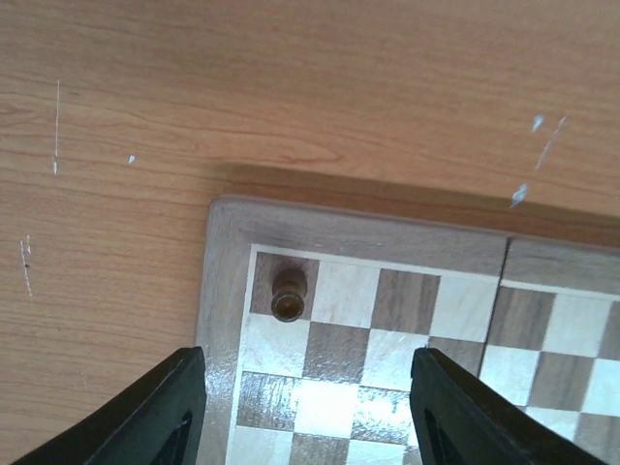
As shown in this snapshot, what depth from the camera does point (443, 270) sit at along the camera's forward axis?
18.2cm

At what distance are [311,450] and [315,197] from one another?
0.132 meters

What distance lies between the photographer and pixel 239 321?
18.5 centimetres

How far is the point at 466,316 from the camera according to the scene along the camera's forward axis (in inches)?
7.31

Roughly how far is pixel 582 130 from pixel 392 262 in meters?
0.126

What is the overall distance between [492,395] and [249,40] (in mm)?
185

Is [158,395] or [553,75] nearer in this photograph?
[158,395]

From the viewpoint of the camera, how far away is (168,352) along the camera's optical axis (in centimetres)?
21.2

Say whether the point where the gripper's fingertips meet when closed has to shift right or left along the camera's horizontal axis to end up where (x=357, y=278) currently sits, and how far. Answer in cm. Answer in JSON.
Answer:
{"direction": "right", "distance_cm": 2.4}

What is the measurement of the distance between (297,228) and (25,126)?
150mm

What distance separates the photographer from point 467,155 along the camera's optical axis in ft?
0.652

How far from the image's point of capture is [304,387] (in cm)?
19.0

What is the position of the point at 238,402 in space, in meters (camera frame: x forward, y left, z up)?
(0.191, 0.034, -0.085)

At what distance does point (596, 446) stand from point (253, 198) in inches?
8.76

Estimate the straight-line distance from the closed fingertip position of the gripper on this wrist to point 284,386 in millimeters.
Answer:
105

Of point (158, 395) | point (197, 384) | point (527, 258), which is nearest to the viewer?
point (158, 395)

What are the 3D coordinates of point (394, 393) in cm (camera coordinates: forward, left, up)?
(19.1, -4.5, -8.1)

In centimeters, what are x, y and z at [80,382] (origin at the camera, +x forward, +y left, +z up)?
(21.4, 12.9, -8.4)

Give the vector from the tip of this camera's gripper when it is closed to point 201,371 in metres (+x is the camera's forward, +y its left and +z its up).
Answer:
(0.001, 0.028, -0.001)

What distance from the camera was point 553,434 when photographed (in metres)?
0.055

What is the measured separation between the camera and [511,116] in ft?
0.643

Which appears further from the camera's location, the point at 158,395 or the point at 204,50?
the point at 204,50

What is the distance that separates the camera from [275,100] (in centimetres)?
19.3

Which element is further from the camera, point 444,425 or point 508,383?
point 508,383

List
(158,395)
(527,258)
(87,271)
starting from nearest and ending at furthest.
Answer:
(158,395) → (527,258) → (87,271)

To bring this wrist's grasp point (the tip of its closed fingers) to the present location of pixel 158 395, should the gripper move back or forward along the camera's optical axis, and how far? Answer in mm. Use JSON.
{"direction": "back", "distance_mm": 26}

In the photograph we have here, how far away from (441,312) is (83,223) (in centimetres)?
19.1
